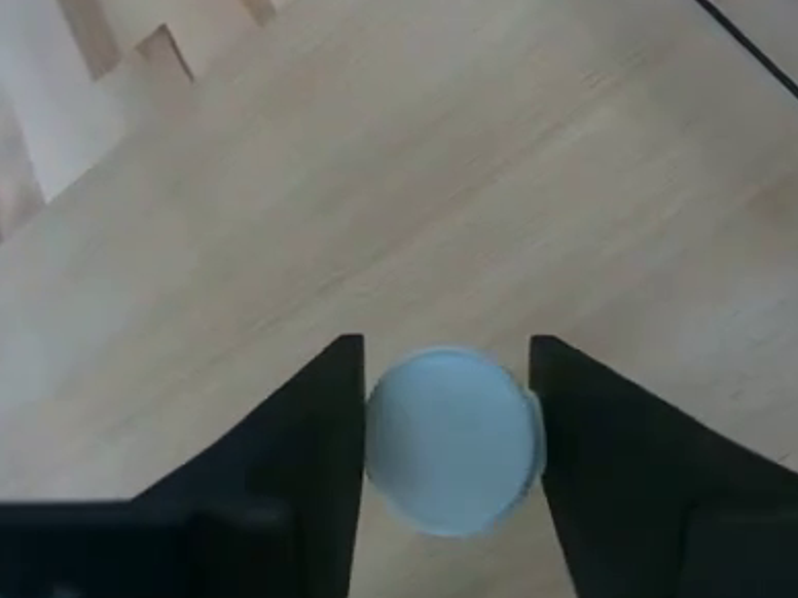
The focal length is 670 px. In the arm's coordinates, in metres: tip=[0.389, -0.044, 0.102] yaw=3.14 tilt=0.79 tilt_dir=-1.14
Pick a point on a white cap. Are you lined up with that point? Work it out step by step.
White cap: at (443, 442)
Going straight down, the gripper lands at: (450, 364)
Gap right in the picture ~ 0.003 m
Gap up in the picture ~ -0.013 m
Picture right, in the arm's axes = (cos(yaw), sin(yaw)) = (cos(3.14), sin(3.14)) = (-1.000, 0.002)
Picture up, in the arm's axes = (-sin(yaw), cos(yaw)) = (-0.002, -1.000)
Move = gap right * picture right + gap up * picture up = 0.003 * (-1.000, 0.002) + (-0.013) * (-0.002, -1.000) = (-0.003, 0.013) m
Target = tip + move = (0.389, -0.044) + (-0.003, 0.013) = (0.386, -0.031) m
Distance to move = sqrt((-0.003)**2 + 0.013**2) = 0.013 m
Lined up (within 0.02 m)? 0.013 < 0.02, so yes
